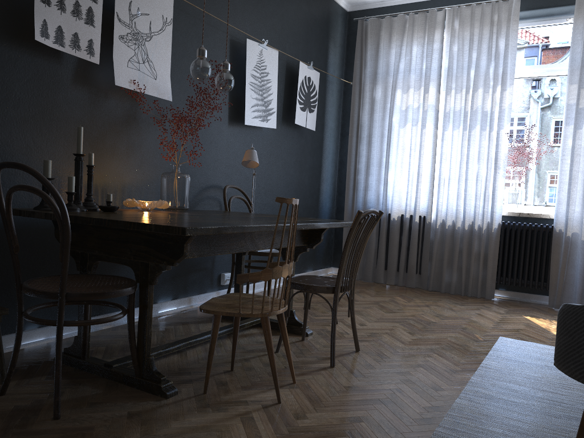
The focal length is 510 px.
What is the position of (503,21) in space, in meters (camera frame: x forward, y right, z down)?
(4.69, 1.96, -1.90)

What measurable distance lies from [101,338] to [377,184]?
3333mm

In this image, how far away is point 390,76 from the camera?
5260 mm

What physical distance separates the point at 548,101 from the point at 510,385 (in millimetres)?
3401

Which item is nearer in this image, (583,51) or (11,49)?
(11,49)

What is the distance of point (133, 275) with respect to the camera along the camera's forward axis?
3.24 metres

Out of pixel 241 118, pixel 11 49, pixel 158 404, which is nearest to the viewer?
pixel 158 404

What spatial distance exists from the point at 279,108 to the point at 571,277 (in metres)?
2.99

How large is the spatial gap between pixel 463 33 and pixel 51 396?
15.1 feet

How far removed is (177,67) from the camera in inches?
135

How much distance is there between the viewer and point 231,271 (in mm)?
3775

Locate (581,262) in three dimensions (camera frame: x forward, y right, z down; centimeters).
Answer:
(436, 249, 31)

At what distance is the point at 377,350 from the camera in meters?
2.92

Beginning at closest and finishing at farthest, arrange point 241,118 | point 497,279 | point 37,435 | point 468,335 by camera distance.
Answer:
point 37,435 < point 468,335 < point 241,118 < point 497,279

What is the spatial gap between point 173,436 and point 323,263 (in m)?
3.95

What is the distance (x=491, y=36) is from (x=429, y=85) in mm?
693

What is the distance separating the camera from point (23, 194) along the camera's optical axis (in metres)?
2.56

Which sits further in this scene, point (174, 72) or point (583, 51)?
point (583, 51)

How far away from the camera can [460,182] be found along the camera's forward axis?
15.9 feet

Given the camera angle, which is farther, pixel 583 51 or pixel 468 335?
pixel 583 51

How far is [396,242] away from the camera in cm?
523

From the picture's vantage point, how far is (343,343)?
302cm

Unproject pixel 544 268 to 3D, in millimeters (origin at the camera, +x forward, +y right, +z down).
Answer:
(4568, 2285, 378)
